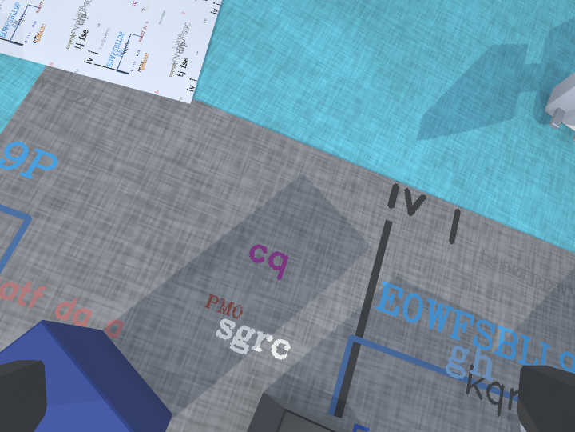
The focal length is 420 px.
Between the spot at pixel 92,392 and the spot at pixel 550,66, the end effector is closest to the spot at pixel 92,392.
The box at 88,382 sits 3 in from the gripper's fingertips.
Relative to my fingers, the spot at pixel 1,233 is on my left.
